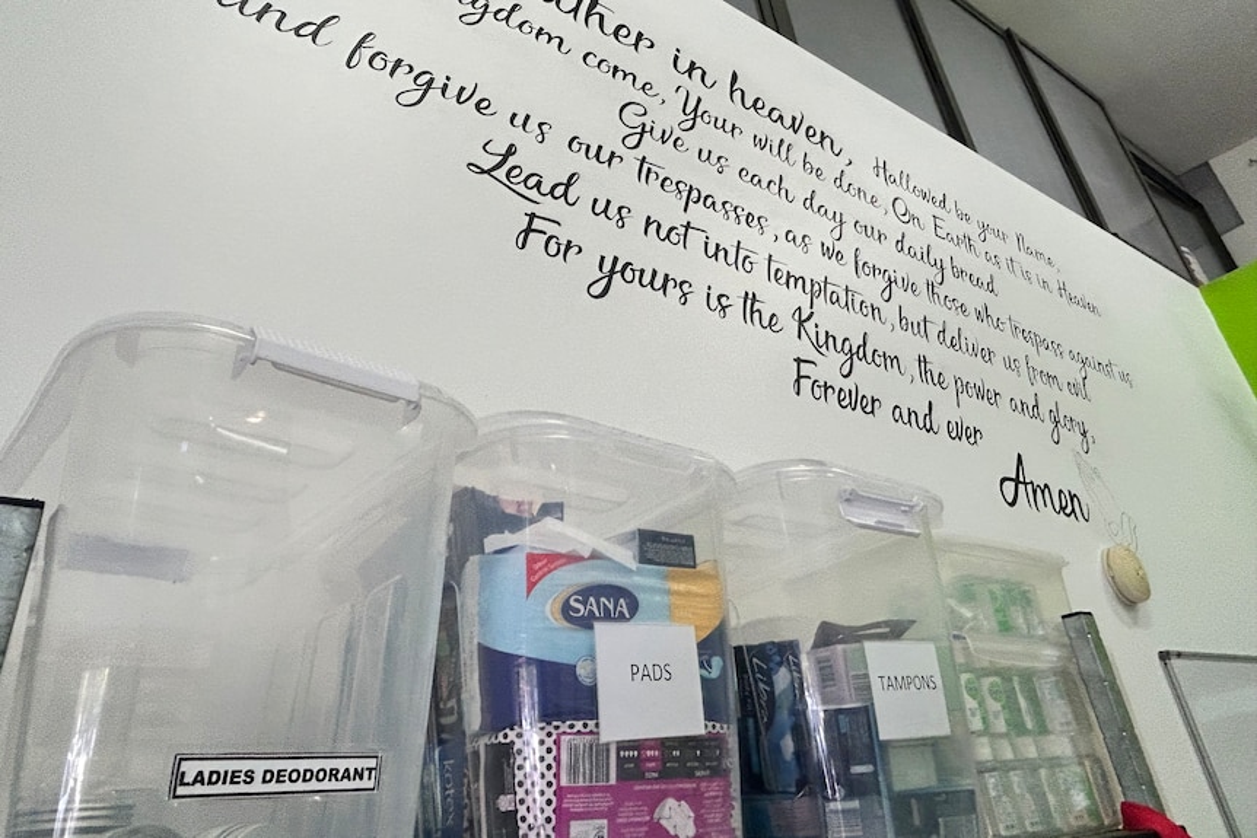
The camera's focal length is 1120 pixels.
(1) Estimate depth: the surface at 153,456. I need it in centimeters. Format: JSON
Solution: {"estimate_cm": 74.1}
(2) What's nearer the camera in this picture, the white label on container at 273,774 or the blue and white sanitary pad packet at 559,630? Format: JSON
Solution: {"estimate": "white label on container"}
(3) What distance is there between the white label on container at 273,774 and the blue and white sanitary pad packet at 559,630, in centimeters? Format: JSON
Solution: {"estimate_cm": 22.7}
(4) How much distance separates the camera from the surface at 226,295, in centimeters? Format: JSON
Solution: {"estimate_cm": 101.5}
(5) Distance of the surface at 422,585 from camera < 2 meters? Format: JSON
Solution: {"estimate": true}
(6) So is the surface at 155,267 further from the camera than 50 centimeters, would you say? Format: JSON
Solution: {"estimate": true}
